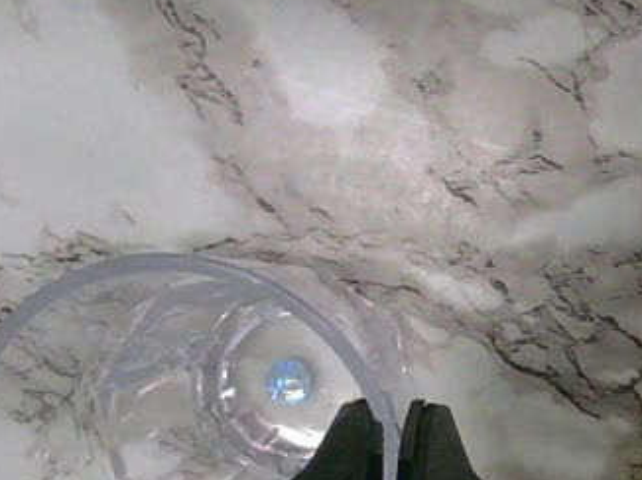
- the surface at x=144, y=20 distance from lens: 0.24 metres
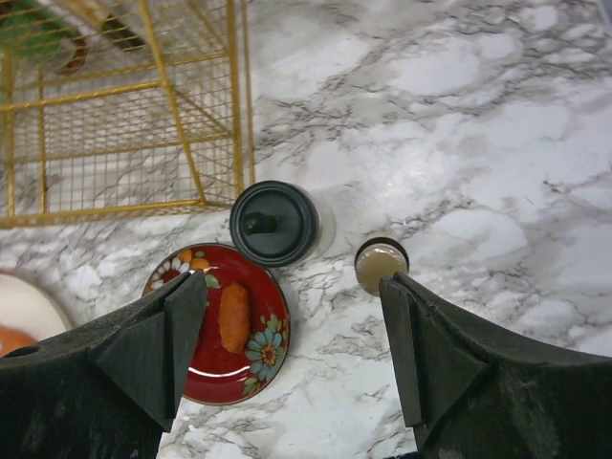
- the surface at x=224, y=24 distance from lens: 0.38 metres
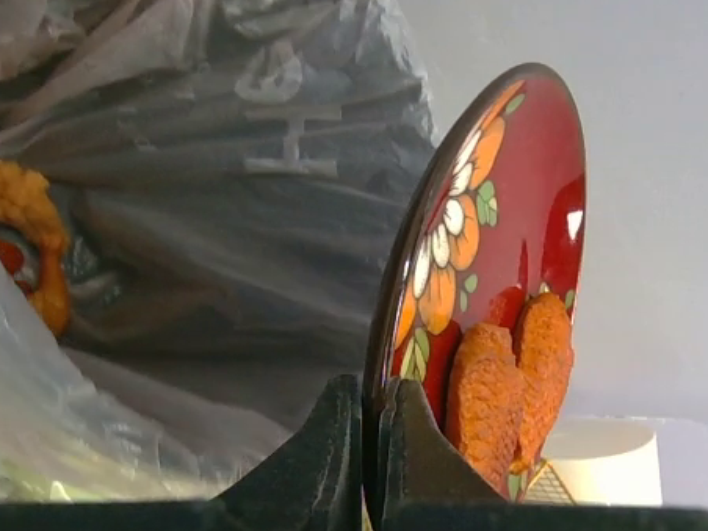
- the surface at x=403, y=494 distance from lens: 0.07 metres
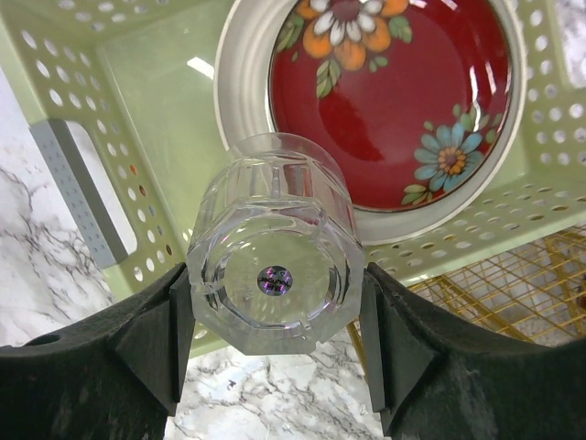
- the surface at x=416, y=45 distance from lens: 0.23 metres
